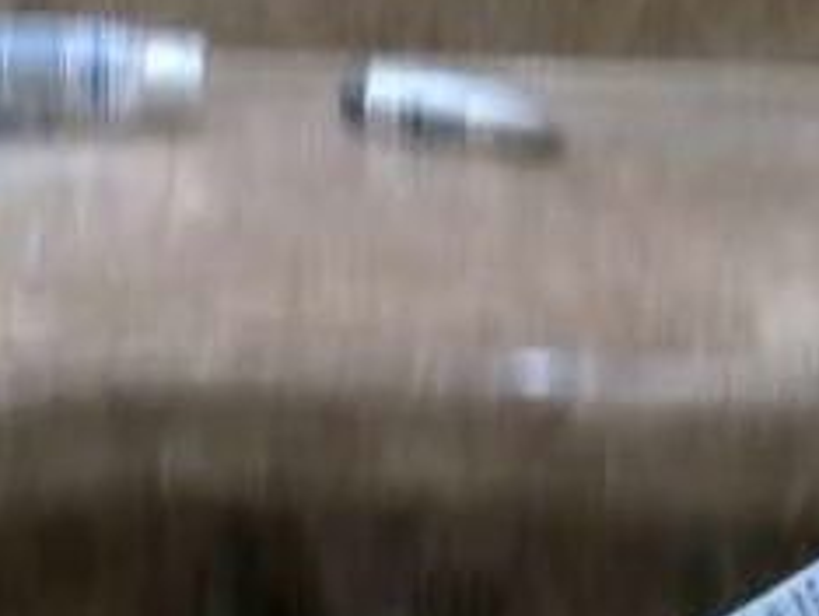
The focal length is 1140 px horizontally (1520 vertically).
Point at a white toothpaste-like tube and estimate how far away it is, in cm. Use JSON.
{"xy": [400, 103], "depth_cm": 55.7}
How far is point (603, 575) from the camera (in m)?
0.308
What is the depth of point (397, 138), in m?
0.557
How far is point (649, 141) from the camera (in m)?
0.543
